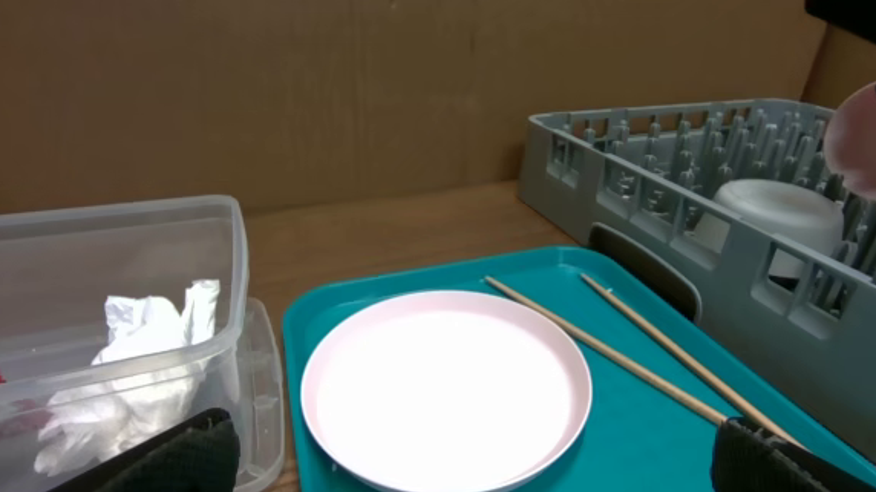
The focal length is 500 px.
Along the direction of approach, how far does the large white round plate at (x=447, y=390) lie ahead of the tips? Tell me briefly.
Roughly 19.3 cm.
How far is the smaller white dish at (x=784, y=207) from my fingertips? Tell me briefly.
41.5 cm away.
What's the lateral misalignment of the large white round plate at (x=447, y=390) relative to the jaws? Tell me briefly.
2.0 cm left.
